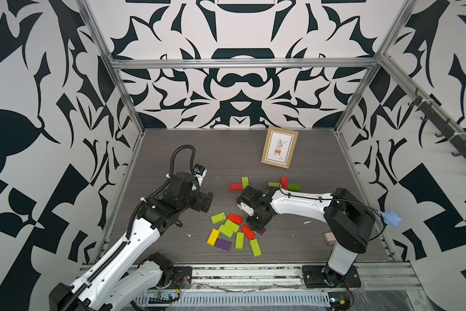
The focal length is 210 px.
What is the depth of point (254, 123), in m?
1.244
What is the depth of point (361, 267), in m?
0.792
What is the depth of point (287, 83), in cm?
105.2
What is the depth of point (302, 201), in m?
0.556
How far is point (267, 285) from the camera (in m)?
0.747
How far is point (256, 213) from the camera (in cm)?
74.7
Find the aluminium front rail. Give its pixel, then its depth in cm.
(204, 277), 76.6 cm
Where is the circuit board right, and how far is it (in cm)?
(340, 301), 71.8 cm
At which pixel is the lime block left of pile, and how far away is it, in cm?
(219, 217), 89.1 cm
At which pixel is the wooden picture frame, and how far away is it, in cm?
(279, 146), 103.5 cm
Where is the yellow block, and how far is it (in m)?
(212, 239), 0.836 m
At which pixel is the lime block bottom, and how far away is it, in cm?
(254, 243), 82.5 cm
